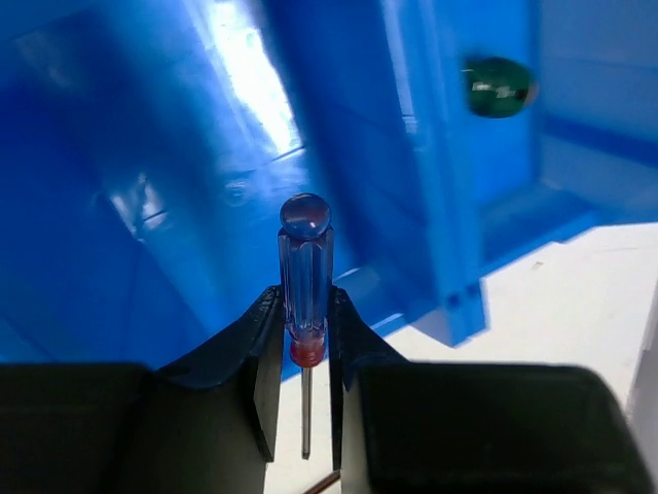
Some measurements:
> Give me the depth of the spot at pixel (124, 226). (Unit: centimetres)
22.6 centimetres
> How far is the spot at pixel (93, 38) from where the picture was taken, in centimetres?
18.5 centimetres
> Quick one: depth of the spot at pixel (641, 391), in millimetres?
608 millimetres
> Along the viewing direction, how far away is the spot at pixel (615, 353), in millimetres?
506 millimetres
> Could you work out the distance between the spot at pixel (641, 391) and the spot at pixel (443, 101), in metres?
0.702 metres
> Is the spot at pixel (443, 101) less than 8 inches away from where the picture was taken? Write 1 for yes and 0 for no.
1
